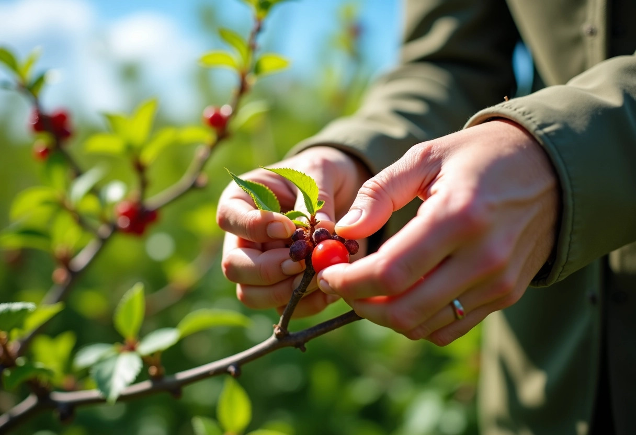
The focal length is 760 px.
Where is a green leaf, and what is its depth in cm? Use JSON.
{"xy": [211, 320], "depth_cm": 41.2}
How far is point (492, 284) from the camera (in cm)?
28.1
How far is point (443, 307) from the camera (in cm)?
28.0
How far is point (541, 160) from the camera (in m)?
0.301
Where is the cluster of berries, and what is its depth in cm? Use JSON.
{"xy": [321, 248], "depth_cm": 30.4}
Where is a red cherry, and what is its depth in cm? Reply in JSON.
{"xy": [329, 254], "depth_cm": 30.1}
